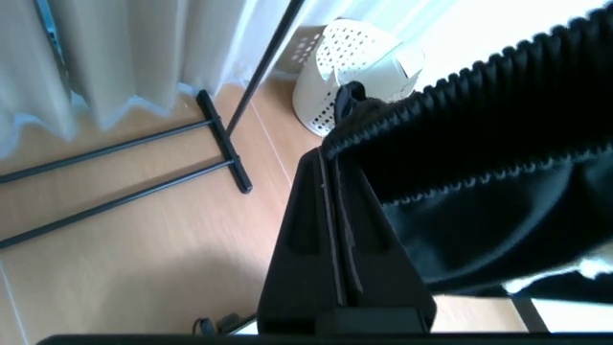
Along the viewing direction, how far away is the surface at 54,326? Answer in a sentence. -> The surface at 54,326 appears at a camera distance of 774 mm.
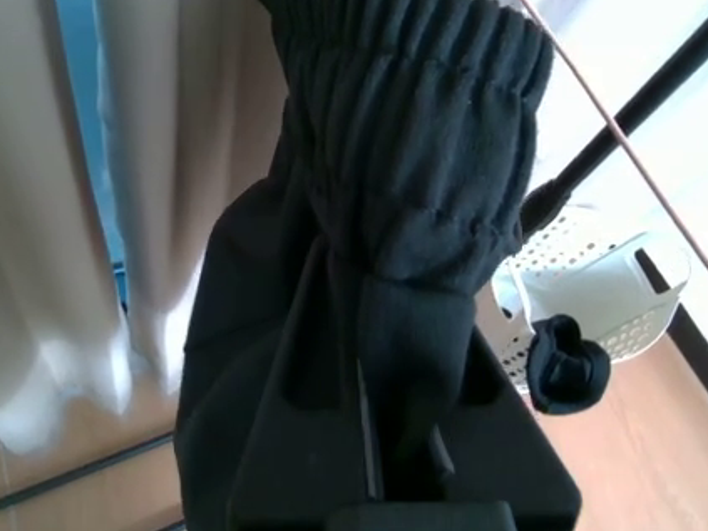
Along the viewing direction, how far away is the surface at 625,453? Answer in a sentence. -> The surface at 625,453 appears at a camera distance of 1398 mm.
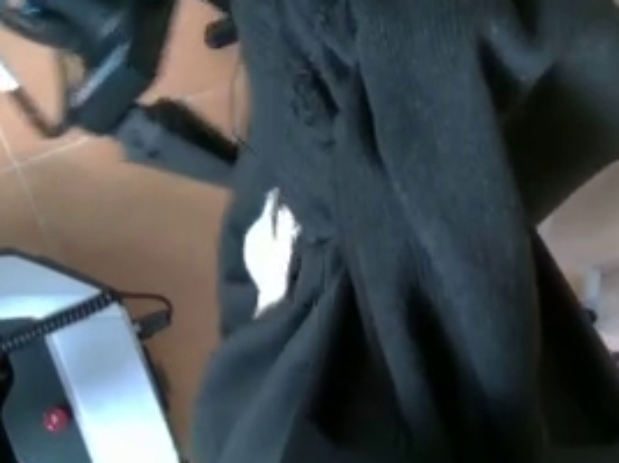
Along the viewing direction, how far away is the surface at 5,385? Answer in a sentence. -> The surface at 5,385 appears at a camera distance of 1014 mm.
